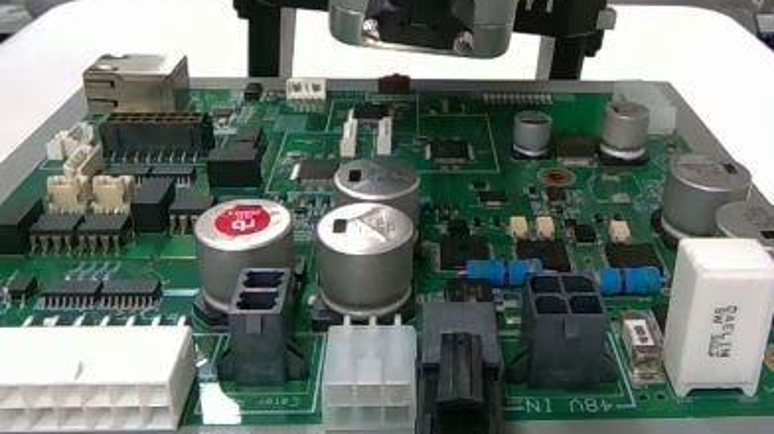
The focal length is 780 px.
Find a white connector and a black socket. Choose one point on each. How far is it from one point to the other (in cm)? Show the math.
White connector: pixel (366, 367), depth ≈ 11.5 cm
Black socket: pixel (565, 320), depth ≈ 11.8 cm
Difference across the image ≈ 3.1 cm
Depth difference = 11.8 - 11.5 = 0.3 cm
Total distance = √(difference across the image² + depth difference²) = √(3.1² + 0.3²) = 3.1 cm
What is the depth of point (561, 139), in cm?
20.2
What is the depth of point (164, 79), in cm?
22.6
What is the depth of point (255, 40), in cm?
26.1
